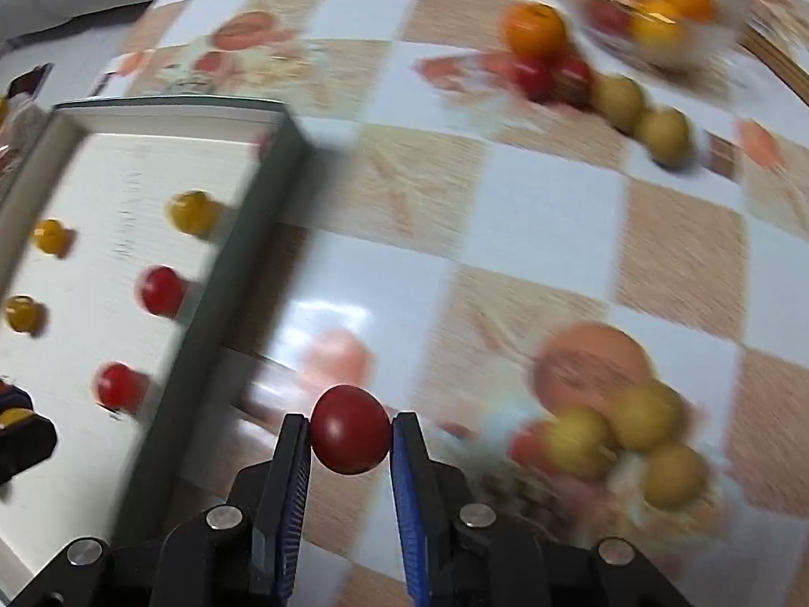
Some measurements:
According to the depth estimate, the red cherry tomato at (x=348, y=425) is 5 inches from the camera.
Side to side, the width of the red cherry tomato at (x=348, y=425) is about 1 inch.
